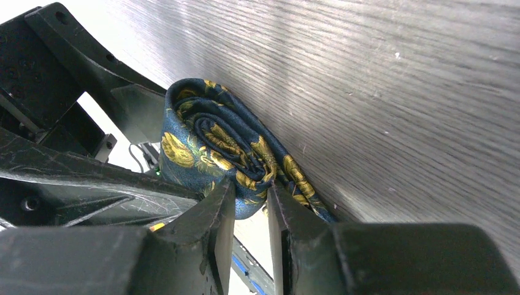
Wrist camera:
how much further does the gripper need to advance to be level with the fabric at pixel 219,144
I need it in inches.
Still 0.3 inches.
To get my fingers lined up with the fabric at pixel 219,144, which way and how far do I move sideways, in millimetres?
Looks like 16 millimetres left.
